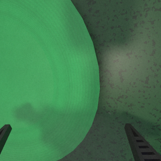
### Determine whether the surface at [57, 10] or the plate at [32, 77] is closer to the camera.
surface at [57, 10]

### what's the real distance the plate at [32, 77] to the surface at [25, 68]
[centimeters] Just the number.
1.3

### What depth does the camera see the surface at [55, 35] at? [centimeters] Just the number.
10.7

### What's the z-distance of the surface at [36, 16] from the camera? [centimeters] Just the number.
10.7

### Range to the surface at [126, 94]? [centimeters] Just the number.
12.0

